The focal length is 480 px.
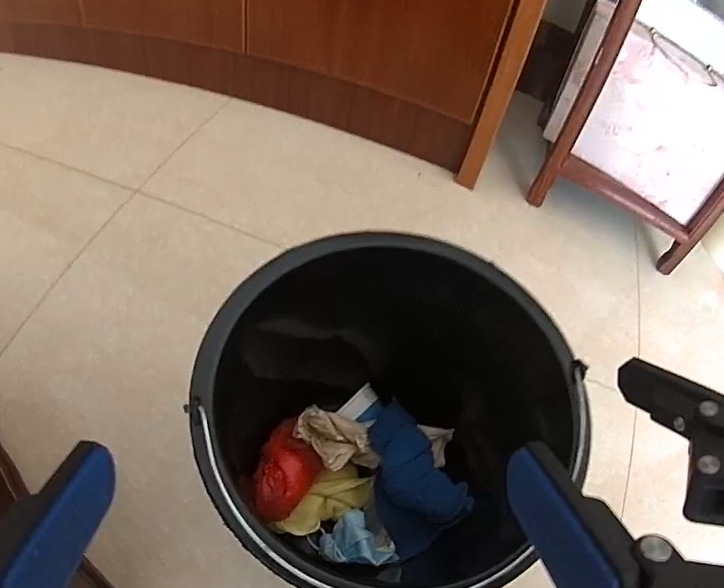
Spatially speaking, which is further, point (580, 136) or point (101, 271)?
point (580, 136)

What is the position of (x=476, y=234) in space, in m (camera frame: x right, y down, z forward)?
(0.172, -0.089, 0.694)

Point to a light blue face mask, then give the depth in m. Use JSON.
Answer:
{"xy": [351, 540], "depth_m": 0.372}

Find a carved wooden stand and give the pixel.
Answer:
[710, 14]

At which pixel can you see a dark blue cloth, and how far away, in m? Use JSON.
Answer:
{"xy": [414, 474], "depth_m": 0.369}

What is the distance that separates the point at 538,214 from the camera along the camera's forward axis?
74.7 cm

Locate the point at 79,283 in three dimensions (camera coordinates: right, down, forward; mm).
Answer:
(-360, -16, 533)

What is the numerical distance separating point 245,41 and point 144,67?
0.838ft

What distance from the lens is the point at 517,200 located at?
759mm

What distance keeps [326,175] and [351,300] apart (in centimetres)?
39.6

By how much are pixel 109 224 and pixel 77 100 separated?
1.225 feet

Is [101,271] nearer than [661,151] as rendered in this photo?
Yes

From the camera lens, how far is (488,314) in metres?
0.346

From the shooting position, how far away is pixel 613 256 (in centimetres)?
73.1

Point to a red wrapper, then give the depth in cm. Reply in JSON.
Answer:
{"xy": [285, 470], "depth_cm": 37.3}

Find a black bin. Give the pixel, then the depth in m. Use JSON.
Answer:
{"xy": [398, 248], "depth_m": 0.328}

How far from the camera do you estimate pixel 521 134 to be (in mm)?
881

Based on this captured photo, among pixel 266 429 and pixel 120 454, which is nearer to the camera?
pixel 266 429

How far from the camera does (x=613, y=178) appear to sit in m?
0.687

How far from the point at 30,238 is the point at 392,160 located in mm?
572

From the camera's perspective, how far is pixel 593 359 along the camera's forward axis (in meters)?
0.605

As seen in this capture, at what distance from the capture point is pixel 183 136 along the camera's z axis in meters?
0.717
